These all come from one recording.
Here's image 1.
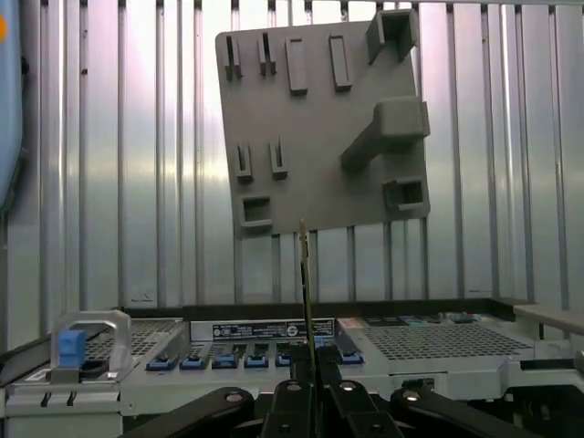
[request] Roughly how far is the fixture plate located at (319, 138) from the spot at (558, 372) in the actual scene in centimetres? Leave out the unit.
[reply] 27.7
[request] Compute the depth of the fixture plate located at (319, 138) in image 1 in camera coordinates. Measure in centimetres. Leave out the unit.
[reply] 37.7
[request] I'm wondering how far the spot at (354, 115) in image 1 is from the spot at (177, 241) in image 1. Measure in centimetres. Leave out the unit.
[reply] 22.7
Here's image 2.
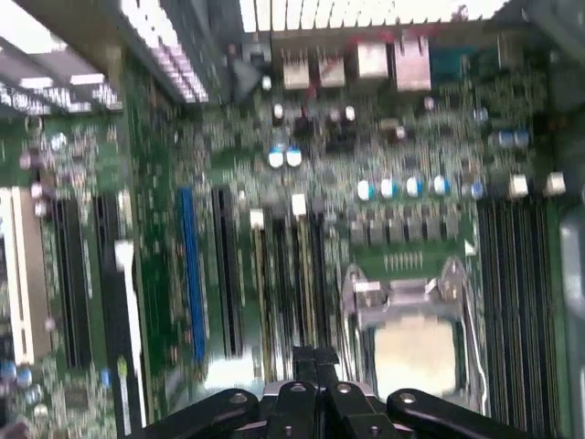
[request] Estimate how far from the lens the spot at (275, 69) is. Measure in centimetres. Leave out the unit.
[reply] 18.4
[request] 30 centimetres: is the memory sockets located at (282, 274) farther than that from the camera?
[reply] no
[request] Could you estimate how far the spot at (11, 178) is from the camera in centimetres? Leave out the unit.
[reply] 19.0
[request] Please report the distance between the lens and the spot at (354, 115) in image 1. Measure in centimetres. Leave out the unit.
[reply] 38.0
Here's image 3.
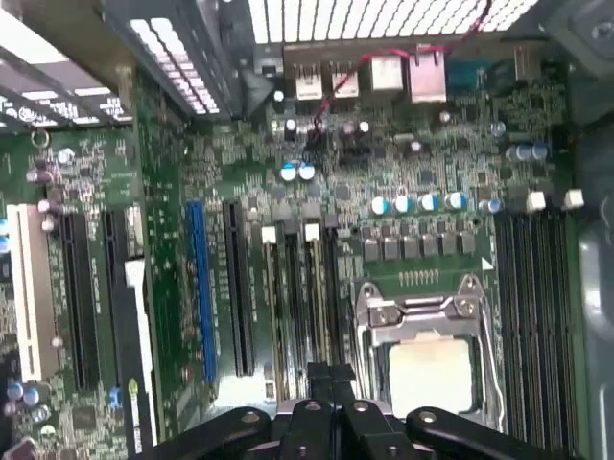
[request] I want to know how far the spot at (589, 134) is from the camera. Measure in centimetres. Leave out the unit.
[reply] 19.1
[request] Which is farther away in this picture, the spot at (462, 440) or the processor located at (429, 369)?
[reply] processor located at (429, 369)
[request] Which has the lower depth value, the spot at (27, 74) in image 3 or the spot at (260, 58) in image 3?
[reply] spot at (27, 74) in image 3
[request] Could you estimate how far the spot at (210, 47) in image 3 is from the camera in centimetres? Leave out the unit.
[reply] 12.6
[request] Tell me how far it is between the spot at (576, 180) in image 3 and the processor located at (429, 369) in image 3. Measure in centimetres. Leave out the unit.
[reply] 13.2
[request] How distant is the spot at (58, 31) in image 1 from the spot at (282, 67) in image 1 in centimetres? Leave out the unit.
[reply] 23.9
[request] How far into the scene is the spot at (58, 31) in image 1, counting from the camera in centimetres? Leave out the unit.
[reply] 37.6
